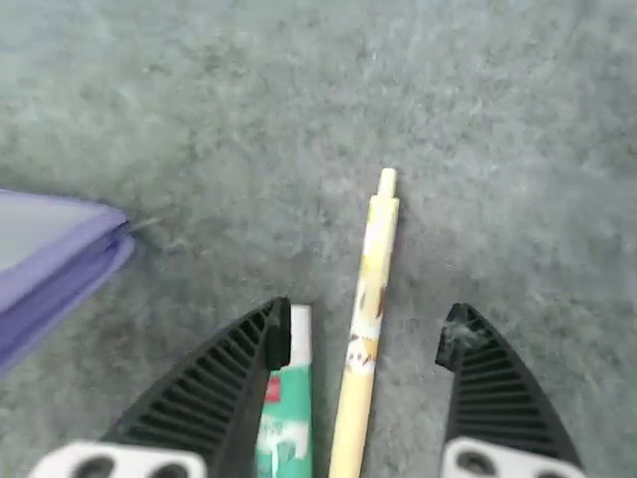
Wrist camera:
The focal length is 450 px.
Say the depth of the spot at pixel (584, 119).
17.7 cm.
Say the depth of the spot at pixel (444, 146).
18.6 cm.
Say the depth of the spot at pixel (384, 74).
20.1 cm.
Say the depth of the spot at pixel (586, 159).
17.2 cm.
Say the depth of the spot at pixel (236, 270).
19.1 cm.
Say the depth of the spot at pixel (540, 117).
18.1 cm.
